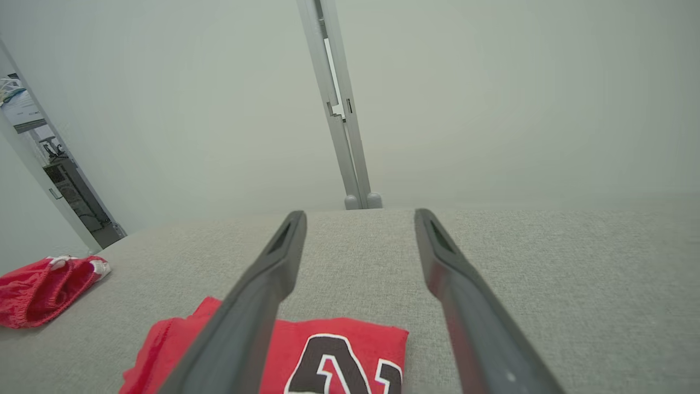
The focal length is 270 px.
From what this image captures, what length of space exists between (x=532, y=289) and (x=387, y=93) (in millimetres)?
513

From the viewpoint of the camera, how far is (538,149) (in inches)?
24.02

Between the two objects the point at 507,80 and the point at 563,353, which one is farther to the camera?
the point at 507,80

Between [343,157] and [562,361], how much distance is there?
24.30 inches

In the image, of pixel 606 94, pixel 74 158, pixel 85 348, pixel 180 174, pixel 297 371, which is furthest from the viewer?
pixel 74 158

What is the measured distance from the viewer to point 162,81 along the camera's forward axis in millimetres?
738

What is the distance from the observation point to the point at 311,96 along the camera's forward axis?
2.204 feet

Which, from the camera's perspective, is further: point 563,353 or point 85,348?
point 85,348

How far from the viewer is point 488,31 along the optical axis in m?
0.529

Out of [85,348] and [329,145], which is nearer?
[85,348]

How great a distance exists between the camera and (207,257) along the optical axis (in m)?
0.392

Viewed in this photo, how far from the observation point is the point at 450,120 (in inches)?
24.55

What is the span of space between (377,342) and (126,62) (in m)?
0.968

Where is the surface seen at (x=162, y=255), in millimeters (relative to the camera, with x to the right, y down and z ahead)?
(-301, 97, 430)

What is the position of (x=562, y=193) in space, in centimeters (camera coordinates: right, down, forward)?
(51.3, -0.5, 63.9)

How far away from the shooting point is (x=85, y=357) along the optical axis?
0.271 meters

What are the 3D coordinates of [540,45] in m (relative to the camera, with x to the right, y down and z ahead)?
(0.378, -0.297, 0.520)

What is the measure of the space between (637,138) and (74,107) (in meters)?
1.561

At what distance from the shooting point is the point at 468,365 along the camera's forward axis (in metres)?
0.062

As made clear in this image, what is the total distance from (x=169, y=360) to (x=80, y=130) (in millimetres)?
1090

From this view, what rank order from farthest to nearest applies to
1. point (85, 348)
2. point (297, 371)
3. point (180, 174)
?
point (180, 174), point (85, 348), point (297, 371)

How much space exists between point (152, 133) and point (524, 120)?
1.028 m

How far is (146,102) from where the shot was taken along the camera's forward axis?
30.63 inches
